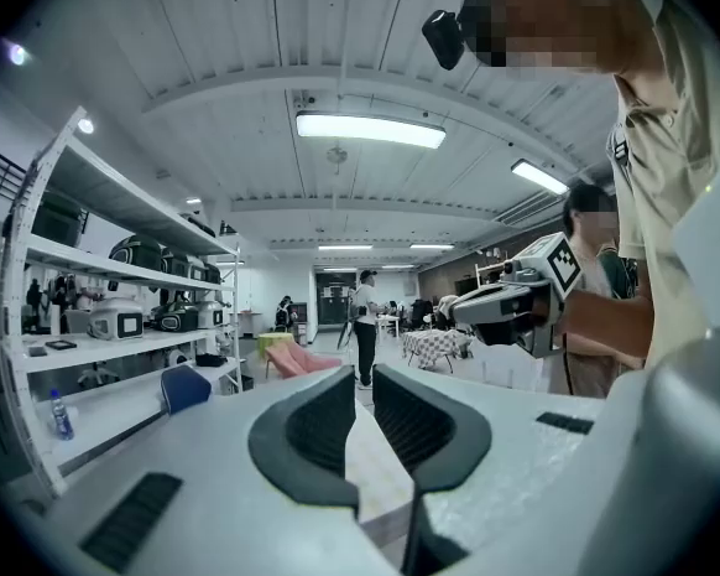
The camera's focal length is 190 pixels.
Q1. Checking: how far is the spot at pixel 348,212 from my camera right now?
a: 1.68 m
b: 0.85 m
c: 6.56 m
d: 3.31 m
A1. d

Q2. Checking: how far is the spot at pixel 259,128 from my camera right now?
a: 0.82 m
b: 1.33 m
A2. b

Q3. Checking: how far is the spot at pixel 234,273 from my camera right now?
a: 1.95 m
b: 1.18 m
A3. a

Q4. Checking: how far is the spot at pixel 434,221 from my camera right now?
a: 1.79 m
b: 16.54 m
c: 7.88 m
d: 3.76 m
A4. d

